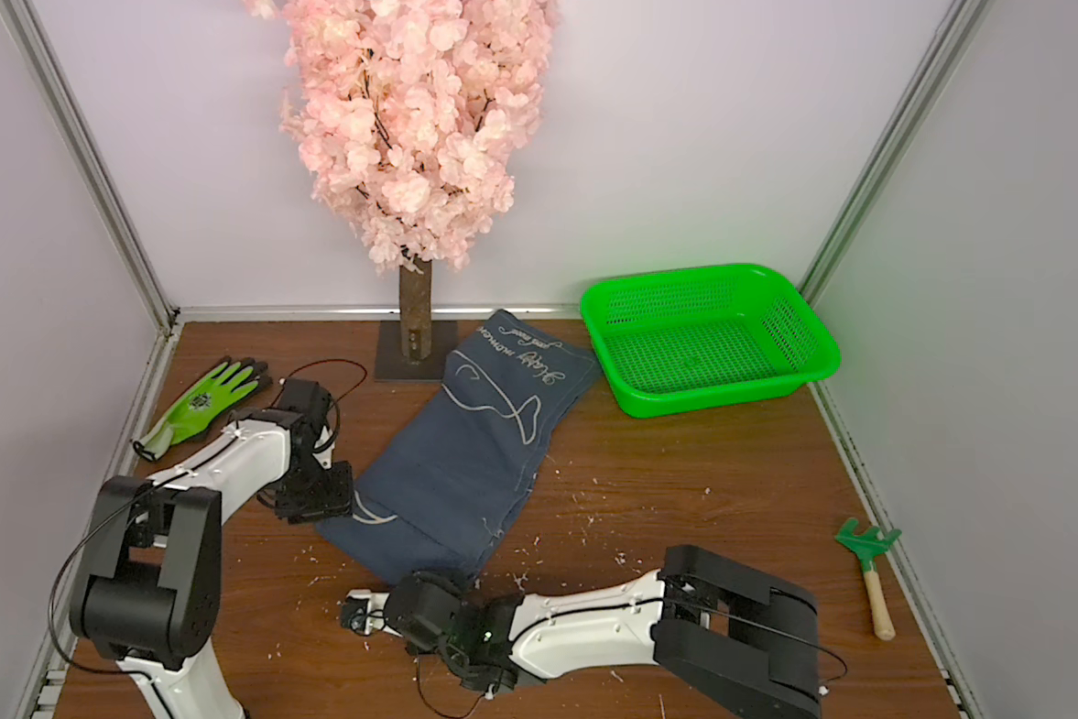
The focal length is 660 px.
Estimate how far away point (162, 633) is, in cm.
48.7
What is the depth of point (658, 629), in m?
0.488
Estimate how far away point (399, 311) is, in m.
1.094
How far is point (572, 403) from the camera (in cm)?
108.0
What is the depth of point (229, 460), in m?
0.597
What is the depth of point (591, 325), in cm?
108.5
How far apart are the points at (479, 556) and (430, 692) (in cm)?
18.4
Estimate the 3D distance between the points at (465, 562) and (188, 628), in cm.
47.6
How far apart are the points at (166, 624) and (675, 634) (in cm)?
37.0
